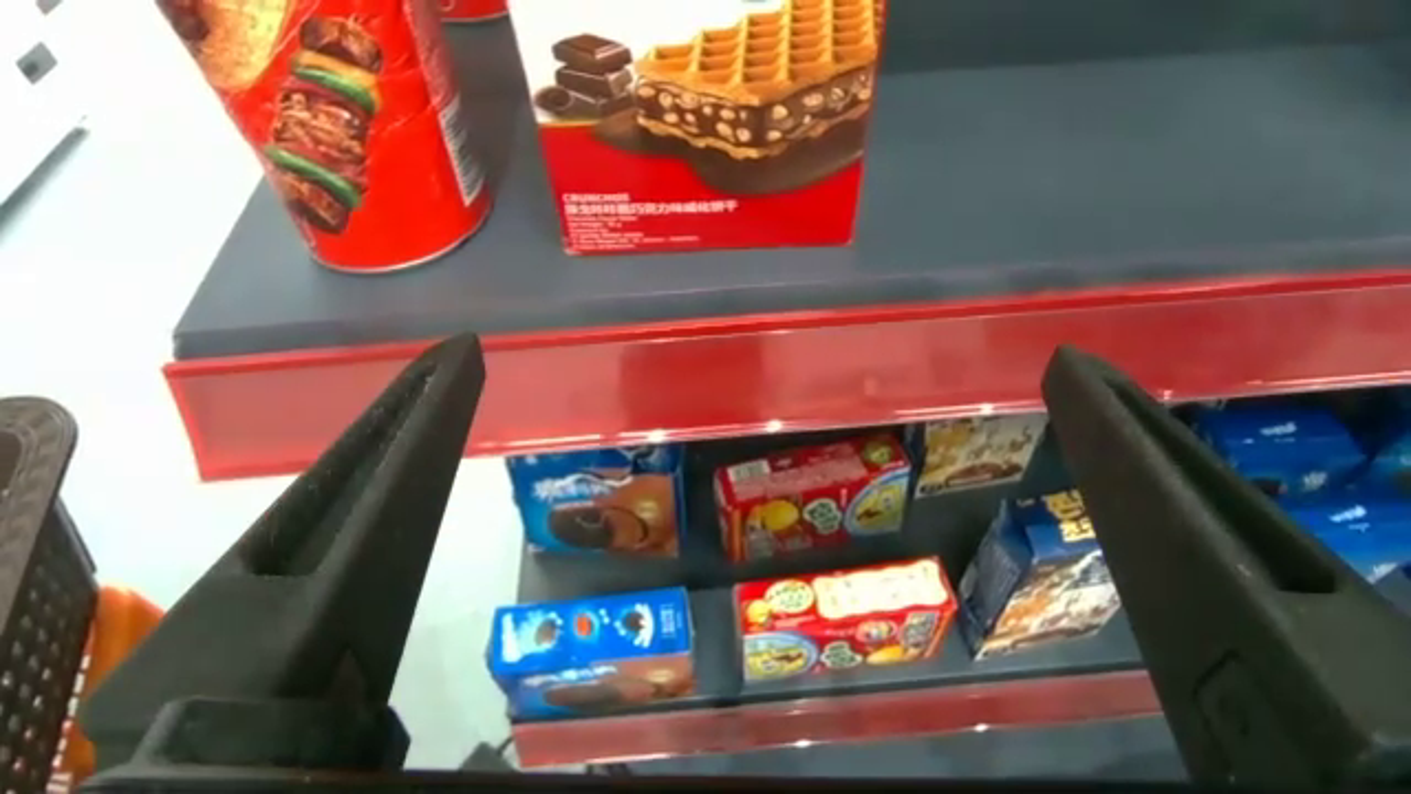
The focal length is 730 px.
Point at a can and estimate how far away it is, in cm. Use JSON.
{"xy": [325, 69], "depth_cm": 20.3}
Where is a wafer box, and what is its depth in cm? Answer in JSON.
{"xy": [702, 95], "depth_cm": 20.5}
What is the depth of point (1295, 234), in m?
0.24
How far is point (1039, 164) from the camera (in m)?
0.27
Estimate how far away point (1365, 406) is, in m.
0.53
